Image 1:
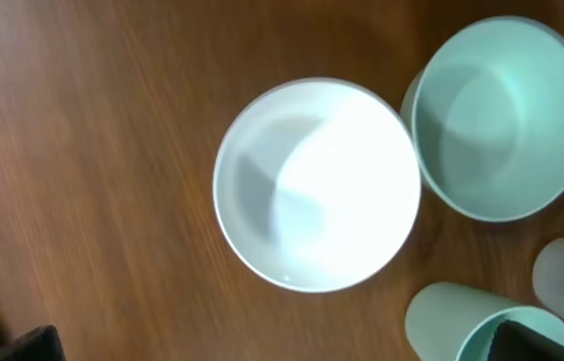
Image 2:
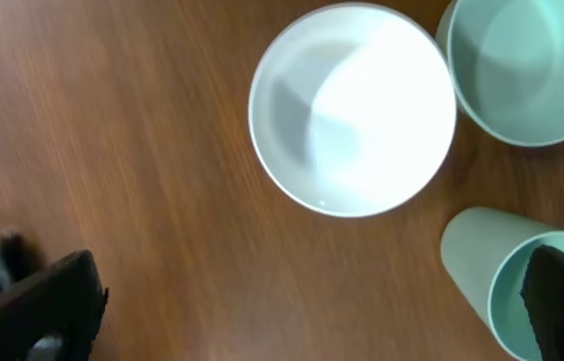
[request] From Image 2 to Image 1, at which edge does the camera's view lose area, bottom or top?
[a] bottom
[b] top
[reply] [a]
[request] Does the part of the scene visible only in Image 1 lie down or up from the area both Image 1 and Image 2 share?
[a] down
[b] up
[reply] [b]
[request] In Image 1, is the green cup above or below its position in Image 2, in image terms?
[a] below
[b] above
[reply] [a]
